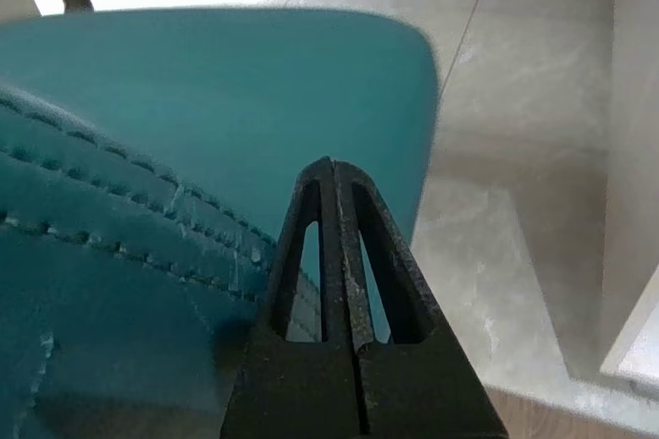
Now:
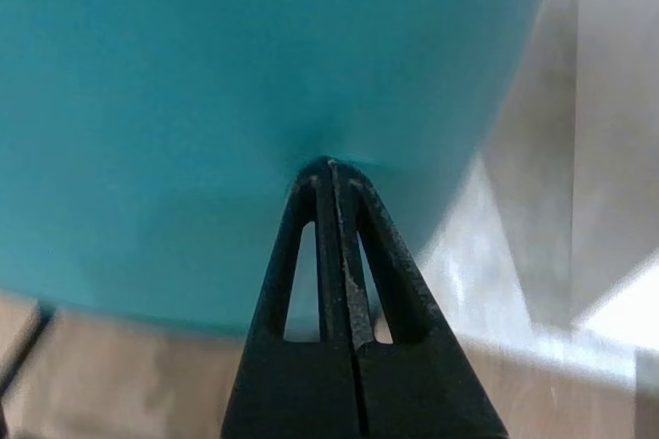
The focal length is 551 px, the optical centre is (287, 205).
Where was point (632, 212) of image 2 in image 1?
[646, 248]
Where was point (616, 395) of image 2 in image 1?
out of view
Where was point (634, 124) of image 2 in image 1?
[648, 172]
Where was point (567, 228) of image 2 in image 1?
[605, 289]
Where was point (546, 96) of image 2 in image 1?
[582, 170]
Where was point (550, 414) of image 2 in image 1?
out of view
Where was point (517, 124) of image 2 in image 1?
[553, 194]
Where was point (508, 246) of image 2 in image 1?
[544, 304]
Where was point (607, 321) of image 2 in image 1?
[635, 360]
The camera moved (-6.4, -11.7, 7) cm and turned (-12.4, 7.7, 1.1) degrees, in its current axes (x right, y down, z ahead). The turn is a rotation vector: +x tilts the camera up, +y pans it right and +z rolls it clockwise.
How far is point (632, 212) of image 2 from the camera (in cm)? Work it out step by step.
Same point in image 1: (646, 248)
Lens distortion: small
Corrected for the turn = (646, 248) rotated by (12.4, -7.7, -1.1) degrees = (550, 123)
Shift in y = 123 - 212 = -89 px
Pixels from centre = 123 - 205 = -82 px
Depth = (focal length × move down - pixels from centre × move ahead) / shift = (551 × (-11.7) - (-82) × 7) / (-89) = (-6446.7 - (-574)) / (-89) = -5872.7 / (-89) = 66.0 cm
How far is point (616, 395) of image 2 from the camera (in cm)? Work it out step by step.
Same point in image 1: out of view, so can't triangulate
Depth ≈ 78.1 cm
